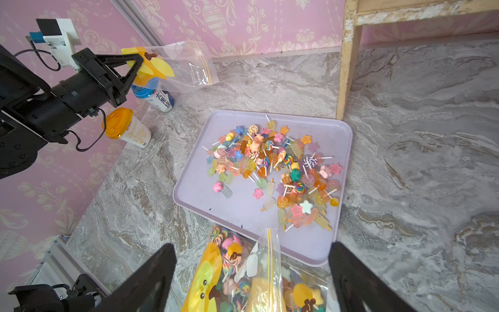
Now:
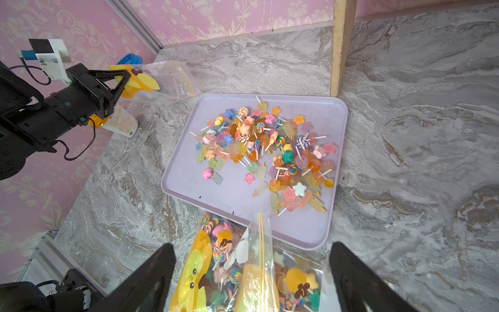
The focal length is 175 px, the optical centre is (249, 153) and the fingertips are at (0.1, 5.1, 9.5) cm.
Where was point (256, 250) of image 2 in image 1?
[264, 264]
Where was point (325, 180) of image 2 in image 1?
[330, 199]
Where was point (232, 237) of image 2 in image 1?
[241, 250]
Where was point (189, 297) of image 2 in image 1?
[199, 307]
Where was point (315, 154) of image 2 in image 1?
[322, 174]
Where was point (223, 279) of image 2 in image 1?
[234, 291]
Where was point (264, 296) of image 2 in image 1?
[272, 310]
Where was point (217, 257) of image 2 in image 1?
[227, 269]
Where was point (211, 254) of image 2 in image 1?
[221, 266]
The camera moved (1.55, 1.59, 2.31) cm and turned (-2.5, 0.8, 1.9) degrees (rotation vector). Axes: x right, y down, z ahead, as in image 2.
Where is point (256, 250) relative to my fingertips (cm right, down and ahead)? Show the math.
Same point in image 1: (264, 264)
Lens distortion: small, but non-square pixels can throw off triangulation
Depth by eye ~ 25.8 cm
Right of the camera ~ 1.0 cm
Down from the camera ~ 13.4 cm
From the fingertips = (right, down, depth) - fingertips = (1.0, 13.4, 25.8) - (0.1, 5.1, 9.5) = (0.9, 8.3, 16.3) cm
Between the fingers? no
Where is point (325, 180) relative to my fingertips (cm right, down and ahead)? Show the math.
Same point in image 1: (330, 199)
Lens distortion: small
With the camera's turn undone = (330, 199) rotated by (2.5, -0.8, -1.9) degrees = (328, 188)
Shift in y = 188 - 180 = 8 px, too small to triangulate
Depth by eye ~ 30.3 cm
Right of the camera ~ 13.1 cm
Down from the camera ~ 4.4 cm
From the fingertips = (right, down, depth) - fingertips = (13.1, 4.4, 30.3) - (0.1, 5.1, 9.5) = (13.0, -0.7, 20.8) cm
Between the fingers? no
